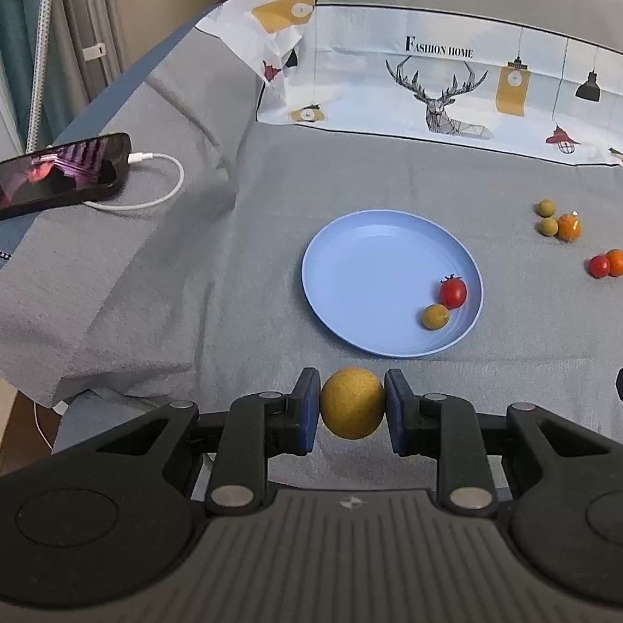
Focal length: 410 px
How far away does the small yellow fruit located at (352, 396) sit from the point where this was shot? A rough figure will do. Use a full sentence. The camera is 125 millimeters from the small yellow fruit located at (352, 396).
Tell me if the blue plate located at (373, 268) is wider than 100 millimeters. Write 1 for yes and 0 for no. 1
Tell me the distance between the camera and the red tomato located at (452, 292). A rough figure will do. Tell me briefly. Close to 422 millimeters.
